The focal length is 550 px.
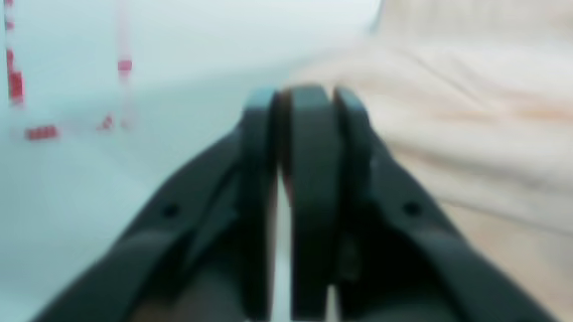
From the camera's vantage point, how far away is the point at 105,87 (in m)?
0.378

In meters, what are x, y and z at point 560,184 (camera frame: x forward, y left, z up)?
(0.314, -0.160, -0.014)

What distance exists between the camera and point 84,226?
359mm

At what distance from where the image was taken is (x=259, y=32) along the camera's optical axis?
1.205 feet

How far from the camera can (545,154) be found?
1.043ft

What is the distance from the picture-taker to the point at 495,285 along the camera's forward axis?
0.231 ft

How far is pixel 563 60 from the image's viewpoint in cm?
32.6

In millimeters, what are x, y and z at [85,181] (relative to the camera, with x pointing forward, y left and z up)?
(367, 133, -14)

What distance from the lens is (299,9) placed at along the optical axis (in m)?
0.366

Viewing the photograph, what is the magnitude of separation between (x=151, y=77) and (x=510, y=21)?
0.237m

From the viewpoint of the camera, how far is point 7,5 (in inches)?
15.95

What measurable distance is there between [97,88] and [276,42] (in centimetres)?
12.8

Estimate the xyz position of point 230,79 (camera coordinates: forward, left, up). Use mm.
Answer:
(364, 37, 54)

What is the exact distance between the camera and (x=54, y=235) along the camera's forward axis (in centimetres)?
36.2
